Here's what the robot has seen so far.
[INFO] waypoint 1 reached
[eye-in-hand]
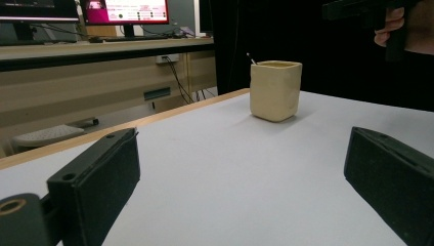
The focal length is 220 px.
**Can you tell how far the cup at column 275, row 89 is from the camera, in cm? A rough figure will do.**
I'd say 41 cm.

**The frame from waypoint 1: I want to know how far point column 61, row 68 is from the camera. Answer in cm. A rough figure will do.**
Maybe 117 cm.

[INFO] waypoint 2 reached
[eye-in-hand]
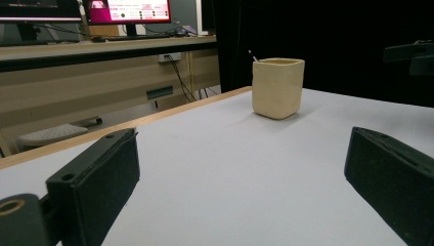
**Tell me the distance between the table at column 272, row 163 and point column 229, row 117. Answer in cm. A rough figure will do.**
18 cm or so.

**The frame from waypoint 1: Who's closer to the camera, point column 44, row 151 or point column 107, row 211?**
That's point column 107, row 211.

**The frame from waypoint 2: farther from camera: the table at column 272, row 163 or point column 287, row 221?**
the table at column 272, row 163

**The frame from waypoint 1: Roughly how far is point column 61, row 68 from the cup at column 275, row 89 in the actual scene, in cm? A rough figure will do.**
Just about 122 cm.

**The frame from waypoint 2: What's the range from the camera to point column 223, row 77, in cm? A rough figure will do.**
Roughly 156 cm from the viewpoint.

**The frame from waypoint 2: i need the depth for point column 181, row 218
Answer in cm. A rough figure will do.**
That's 22 cm.

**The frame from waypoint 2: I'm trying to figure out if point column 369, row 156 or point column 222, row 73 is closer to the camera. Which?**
Point column 369, row 156 is nearer.

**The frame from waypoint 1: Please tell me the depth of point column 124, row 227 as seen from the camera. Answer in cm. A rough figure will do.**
21 cm from the camera.

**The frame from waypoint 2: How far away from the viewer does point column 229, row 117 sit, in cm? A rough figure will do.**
47 cm from the camera.

